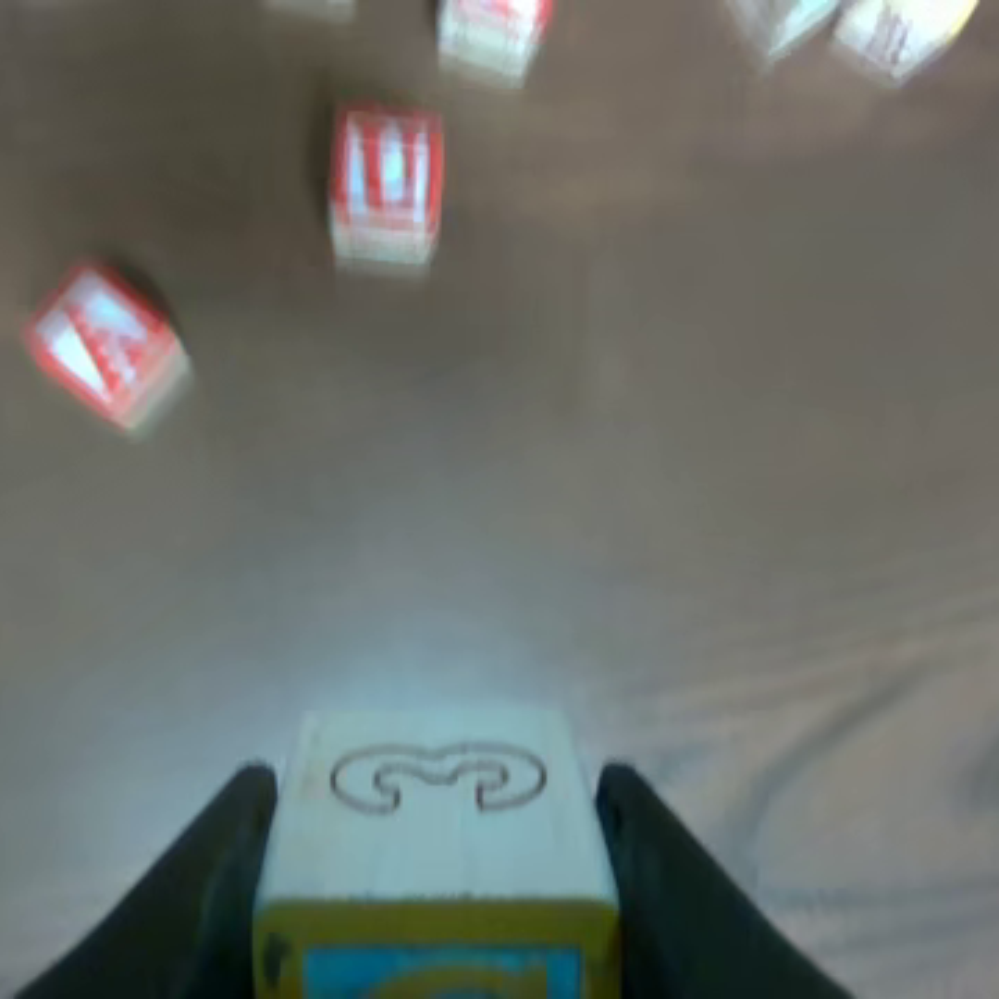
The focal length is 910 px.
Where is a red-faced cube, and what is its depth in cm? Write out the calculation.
Pixel: (387, 195)
Opposite edges: (380, 265), (393, 113)
Size in pixels = sqrt((393 - 380)**2 + (265 - 113)**2) = 153 px
Physical size ~ 4.4 cm
Depth = focal length * physical size / size in pixels = 910 * 4.4 / 153 = 26.2 cm
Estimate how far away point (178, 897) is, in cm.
6.8
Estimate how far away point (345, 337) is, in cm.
28.6
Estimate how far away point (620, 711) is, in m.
0.294
